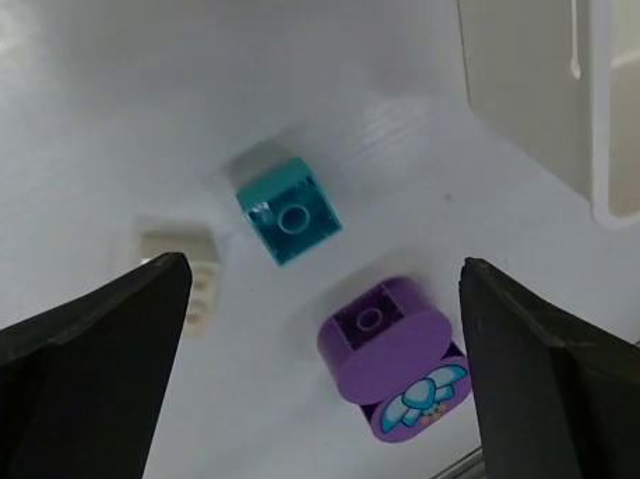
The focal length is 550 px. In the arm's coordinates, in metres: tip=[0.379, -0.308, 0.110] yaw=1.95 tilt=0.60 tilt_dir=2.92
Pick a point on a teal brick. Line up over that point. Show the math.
Teal brick: pixel (291, 212)
Spot straight below the gripper: (246, 165)
Offset right in the image ≈ 0.014 m
Offset up in the image ≈ -0.017 m
Image right, in the arm's axes = (cos(yaw), sin(yaw)) = (cos(1.95), sin(1.95)) = (-0.370, 0.929)
Image up, in the arm's axes = (-sin(yaw), cos(yaw)) = (-0.929, -0.370)
Move = offset right * image right + offset up * image up = 0.014 * (-0.370, 0.929) + (-0.017) * (-0.929, -0.370) = (0.011, 0.019) m
New position = tip + move = (0.379, -0.308) + (0.011, 0.019) = (0.390, -0.289) m
Distance to move = sqrt(0.011^2 + 0.019^2) = 0.022 m
Lined up before the move (within 0.02 m)? 0.022 >= 0.02, so no
